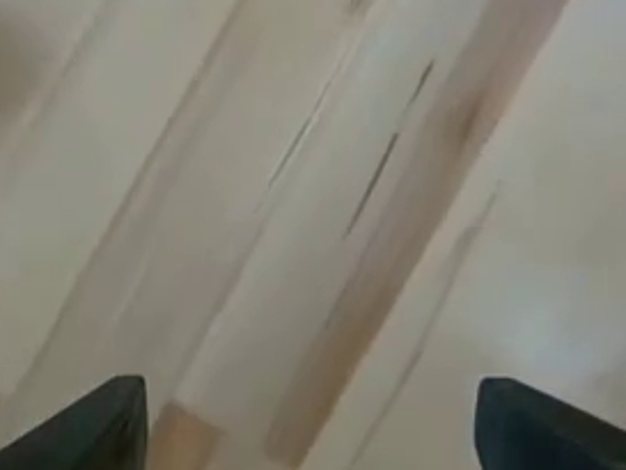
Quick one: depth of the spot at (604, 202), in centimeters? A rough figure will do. 23 centimeters
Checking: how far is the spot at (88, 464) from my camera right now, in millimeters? 74 millimeters
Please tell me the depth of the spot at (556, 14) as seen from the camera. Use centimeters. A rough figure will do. 24 centimeters
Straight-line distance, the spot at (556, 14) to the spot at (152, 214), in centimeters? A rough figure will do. 14 centimeters
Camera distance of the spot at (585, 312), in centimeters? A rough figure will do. 23 centimeters
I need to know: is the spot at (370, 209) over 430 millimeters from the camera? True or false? false
